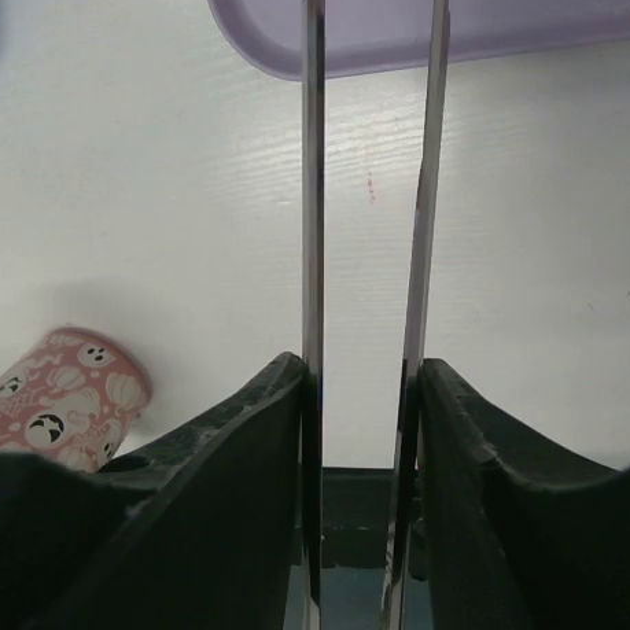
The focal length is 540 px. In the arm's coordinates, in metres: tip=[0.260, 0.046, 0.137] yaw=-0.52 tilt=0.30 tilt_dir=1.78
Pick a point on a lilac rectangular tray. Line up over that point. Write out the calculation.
Lilac rectangular tray: at (505, 11)
Going straight down, the gripper lands at: (418, 182)
Offset right in the image ≈ 0.028 m
Offset up in the image ≈ 0.070 m
Image right, in the arm's axes = (cos(yaw), sin(yaw)) = (cos(-0.52), sin(-0.52)) = (0.868, -0.497)
Image up, in the arm's axes = (-sin(yaw), cos(yaw)) = (0.497, 0.868)
Move = offset right × image right + offset up × image up = 0.028 × (0.868, -0.497) + 0.070 × (0.497, 0.868) = (0.059, 0.047) m
New position = tip + move = (0.260, 0.046) + (0.059, 0.047) = (0.319, 0.093) m
Length of the move = √(0.059² + 0.047²) = 0.075 m
Already lined up (within 0.02 m)? 0.075 ≥ 0.02, so no
